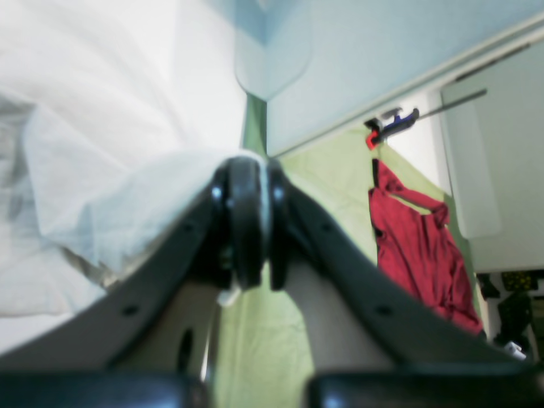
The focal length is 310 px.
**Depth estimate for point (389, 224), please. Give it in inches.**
27.0 inches

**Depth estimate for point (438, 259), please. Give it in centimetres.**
82.6 centimetres

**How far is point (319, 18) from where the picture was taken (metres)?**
0.430 metres

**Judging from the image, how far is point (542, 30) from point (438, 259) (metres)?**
0.682 metres

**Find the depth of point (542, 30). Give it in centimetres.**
24.7 centimetres

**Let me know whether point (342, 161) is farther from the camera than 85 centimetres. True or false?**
false

